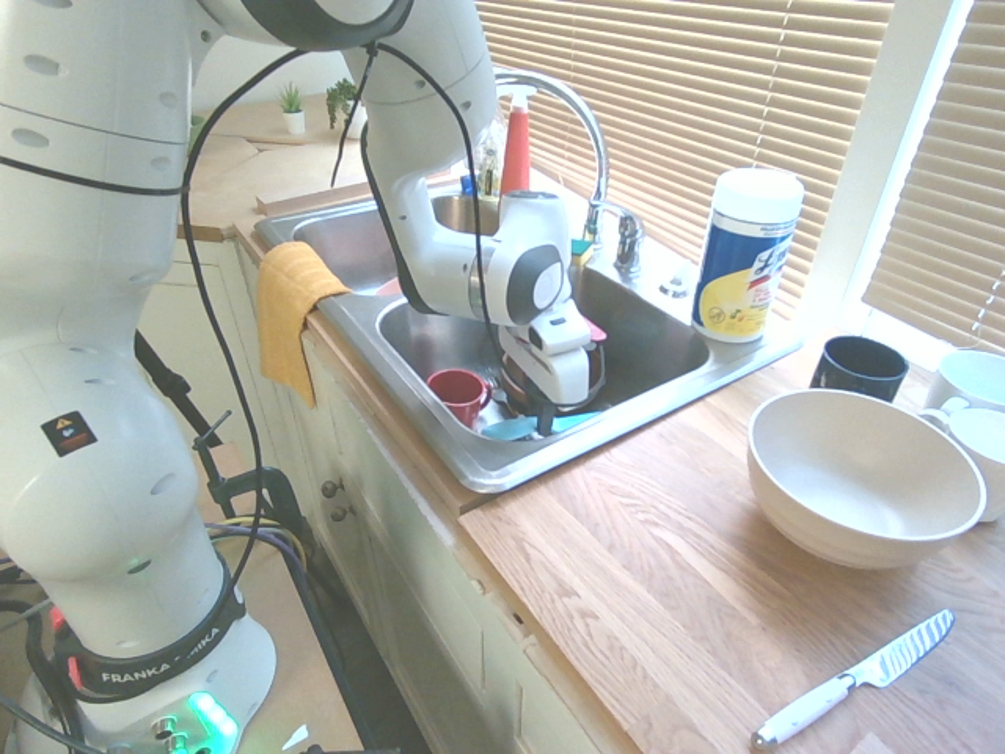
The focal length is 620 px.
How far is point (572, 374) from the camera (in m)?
0.756
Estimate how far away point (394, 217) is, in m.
0.635
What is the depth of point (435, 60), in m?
0.452
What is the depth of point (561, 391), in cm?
75.9
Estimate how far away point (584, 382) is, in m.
0.767
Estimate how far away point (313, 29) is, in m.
0.334
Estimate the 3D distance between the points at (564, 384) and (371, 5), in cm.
48.8
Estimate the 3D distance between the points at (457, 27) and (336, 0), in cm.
14.6
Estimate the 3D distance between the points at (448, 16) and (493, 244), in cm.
26.0
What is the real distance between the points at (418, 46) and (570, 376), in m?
0.416
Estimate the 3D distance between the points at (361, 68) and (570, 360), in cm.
40.5
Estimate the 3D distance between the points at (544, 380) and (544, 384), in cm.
0.5
